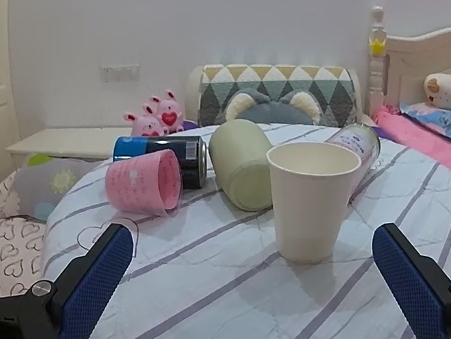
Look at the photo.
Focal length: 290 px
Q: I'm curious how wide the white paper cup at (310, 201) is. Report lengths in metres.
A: 0.058 m
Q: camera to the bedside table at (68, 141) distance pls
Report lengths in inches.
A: 51.6 in
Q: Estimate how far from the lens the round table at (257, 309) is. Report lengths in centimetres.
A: 17.6 cm
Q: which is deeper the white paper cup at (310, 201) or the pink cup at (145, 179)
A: the pink cup
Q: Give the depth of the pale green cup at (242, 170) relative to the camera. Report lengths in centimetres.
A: 28.6 cm
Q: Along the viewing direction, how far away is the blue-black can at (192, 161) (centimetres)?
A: 32.7 cm
